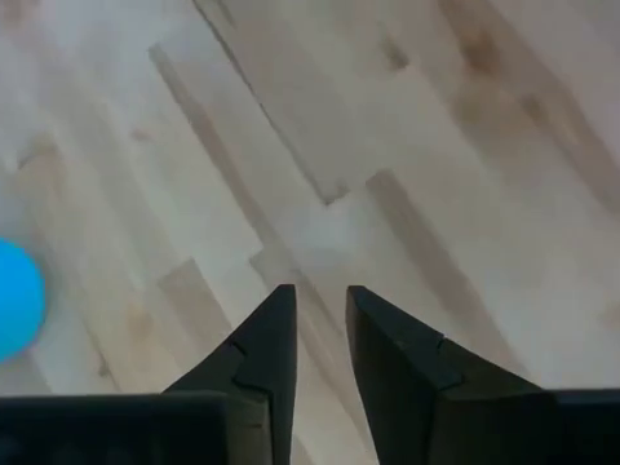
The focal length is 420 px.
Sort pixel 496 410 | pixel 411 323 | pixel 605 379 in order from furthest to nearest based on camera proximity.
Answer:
pixel 605 379, pixel 411 323, pixel 496 410

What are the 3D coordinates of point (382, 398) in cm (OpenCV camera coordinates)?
(1.4, 3.2, 8.3)

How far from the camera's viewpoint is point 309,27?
257mm

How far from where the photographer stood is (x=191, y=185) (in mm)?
264

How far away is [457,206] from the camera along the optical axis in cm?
24.0

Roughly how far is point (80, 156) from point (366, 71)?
195 mm

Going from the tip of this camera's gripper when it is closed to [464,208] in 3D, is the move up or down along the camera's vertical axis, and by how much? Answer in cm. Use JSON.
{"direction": "up", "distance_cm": 3.2}

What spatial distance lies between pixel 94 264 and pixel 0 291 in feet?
0.18

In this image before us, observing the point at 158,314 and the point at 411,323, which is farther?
the point at 158,314

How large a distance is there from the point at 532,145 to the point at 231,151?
0.17 m

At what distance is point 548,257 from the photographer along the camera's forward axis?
0.23 m

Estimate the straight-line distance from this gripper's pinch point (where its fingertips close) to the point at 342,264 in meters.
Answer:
0.14

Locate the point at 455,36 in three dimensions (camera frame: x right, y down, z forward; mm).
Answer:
(83, -113, 244)

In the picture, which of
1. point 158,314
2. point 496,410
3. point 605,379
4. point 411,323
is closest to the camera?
point 496,410

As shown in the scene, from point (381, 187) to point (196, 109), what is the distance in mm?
127

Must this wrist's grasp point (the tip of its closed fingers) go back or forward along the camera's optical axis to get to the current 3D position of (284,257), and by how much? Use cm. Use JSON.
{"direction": "forward", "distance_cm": 14.4}

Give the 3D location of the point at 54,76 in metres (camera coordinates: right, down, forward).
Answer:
(-0.178, -0.108, 0.283)

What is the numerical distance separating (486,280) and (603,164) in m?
0.09

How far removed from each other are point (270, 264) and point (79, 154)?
152 millimetres

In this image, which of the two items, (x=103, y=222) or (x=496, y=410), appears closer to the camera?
(x=496, y=410)

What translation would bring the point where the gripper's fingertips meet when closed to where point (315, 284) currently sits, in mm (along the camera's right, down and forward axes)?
(-3, 12, 140)

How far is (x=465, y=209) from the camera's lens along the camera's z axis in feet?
0.79

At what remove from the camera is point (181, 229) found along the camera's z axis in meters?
0.26

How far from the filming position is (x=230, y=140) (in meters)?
0.26

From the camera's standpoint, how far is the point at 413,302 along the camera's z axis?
0.791 ft

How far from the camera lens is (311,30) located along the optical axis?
0.843 feet
